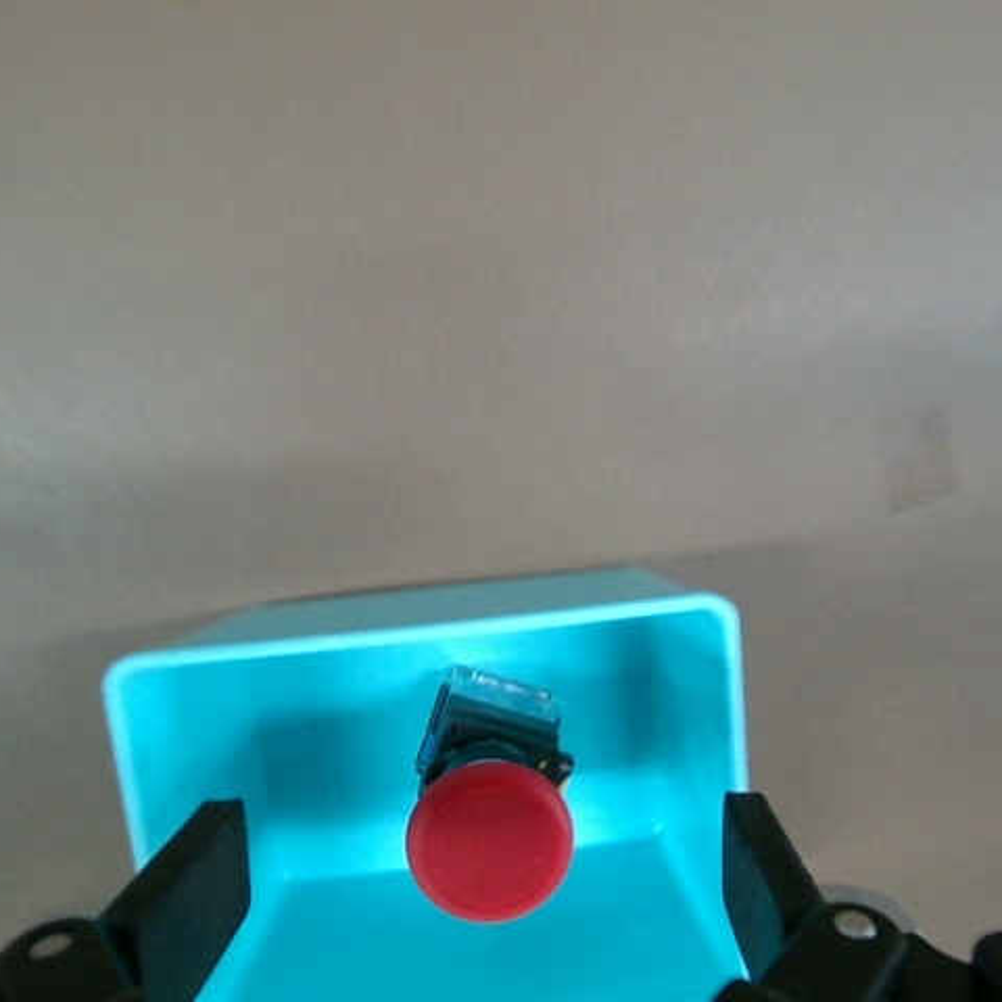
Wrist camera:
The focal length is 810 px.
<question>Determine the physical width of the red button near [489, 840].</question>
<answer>I'd put it at 1.4 in.</answer>
